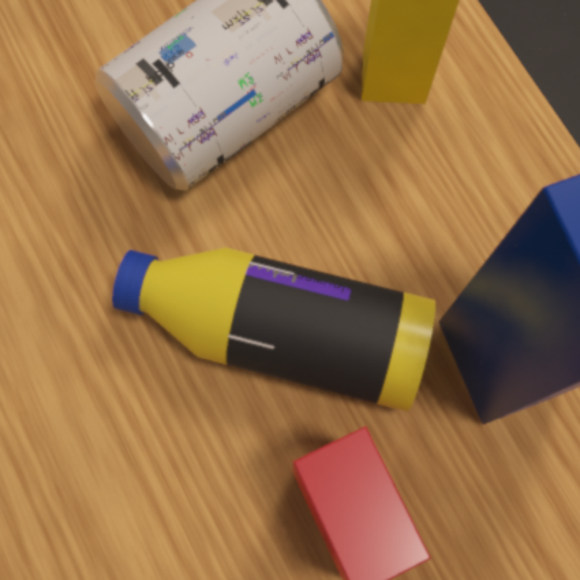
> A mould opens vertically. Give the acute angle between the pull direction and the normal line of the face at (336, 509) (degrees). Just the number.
0
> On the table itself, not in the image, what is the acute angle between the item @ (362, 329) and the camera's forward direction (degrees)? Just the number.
75
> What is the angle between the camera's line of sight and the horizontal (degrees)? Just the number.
76
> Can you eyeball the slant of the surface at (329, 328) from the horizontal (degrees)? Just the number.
8
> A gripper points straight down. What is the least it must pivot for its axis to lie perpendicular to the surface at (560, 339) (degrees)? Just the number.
90
